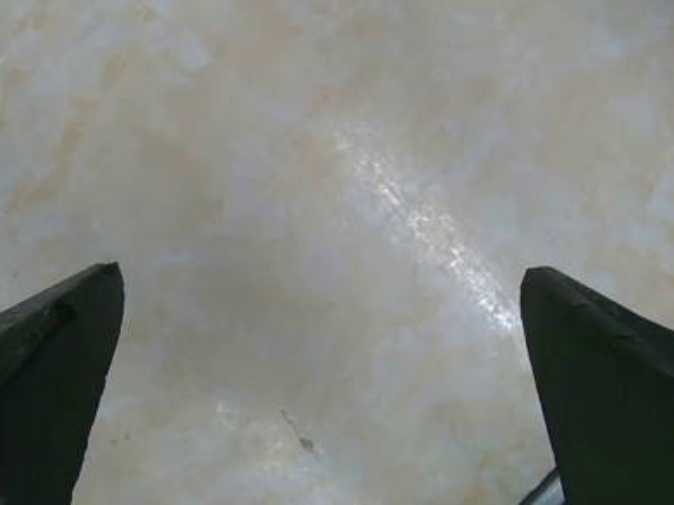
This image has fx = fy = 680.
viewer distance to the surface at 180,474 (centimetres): 28.9
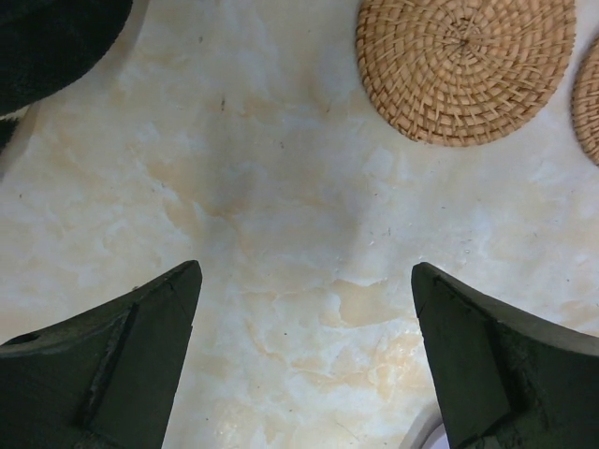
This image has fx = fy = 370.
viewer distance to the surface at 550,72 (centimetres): 18.1
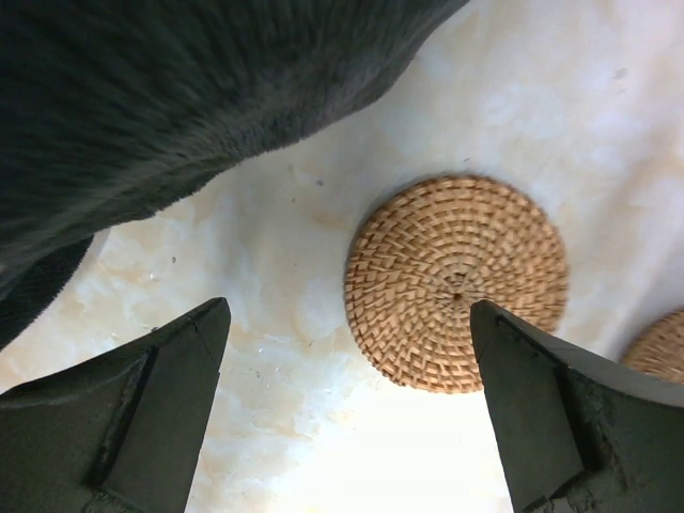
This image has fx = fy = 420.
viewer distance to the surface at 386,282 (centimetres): 19.4
